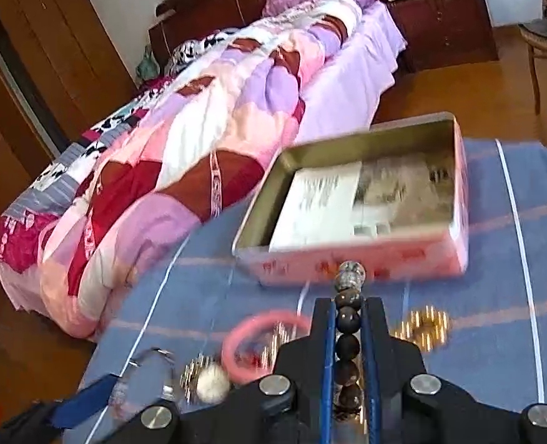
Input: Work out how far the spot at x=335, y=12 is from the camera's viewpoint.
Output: 149.2 centimeters.
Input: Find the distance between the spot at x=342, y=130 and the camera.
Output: 123.4 centimeters.
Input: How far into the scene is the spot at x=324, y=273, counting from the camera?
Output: 31.5 centimeters.
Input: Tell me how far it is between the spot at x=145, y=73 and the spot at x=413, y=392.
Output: 340.1 centimeters.
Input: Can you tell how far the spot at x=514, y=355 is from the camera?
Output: 19.3 centimeters.
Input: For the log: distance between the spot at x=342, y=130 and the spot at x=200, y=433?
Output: 124.0 centimeters.
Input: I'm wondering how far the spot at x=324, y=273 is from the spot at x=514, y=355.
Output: 16.5 centimeters.
